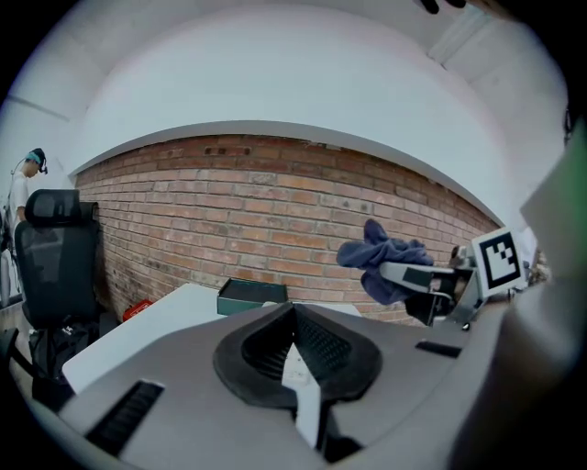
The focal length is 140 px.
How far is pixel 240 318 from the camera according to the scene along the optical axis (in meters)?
0.078

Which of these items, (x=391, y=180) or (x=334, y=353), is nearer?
(x=334, y=353)

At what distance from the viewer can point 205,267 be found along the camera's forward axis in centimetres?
57.0

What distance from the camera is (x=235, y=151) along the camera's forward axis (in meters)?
0.534

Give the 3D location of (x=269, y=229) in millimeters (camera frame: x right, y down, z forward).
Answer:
(-103, -21, 566)

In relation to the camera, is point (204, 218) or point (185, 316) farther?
point (204, 218)

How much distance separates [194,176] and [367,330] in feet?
2.505

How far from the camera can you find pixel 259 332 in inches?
2.61

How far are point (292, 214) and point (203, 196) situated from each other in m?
0.410

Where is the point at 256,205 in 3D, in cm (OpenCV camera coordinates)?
(-15.7, -12.4, 55.6)

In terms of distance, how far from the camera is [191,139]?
51.8 cm

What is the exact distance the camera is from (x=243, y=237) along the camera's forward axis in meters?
0.565

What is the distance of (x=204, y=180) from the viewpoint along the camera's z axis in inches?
21.32

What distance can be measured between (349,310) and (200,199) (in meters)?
0.838

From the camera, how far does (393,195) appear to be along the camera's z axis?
0.569m

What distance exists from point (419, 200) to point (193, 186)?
113.1 centimetres

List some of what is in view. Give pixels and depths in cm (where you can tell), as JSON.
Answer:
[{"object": "cloth", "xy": [382, 257], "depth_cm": 18.0}, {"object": "person", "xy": [22, 184]}]

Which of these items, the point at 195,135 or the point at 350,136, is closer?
the point at 350,136
